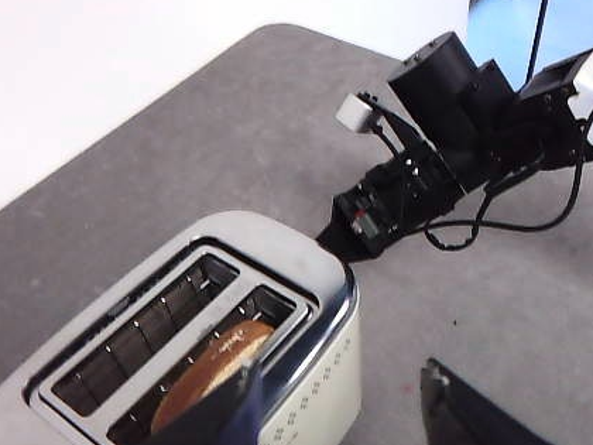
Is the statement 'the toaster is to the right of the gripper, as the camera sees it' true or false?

false

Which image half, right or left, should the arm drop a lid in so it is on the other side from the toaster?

right

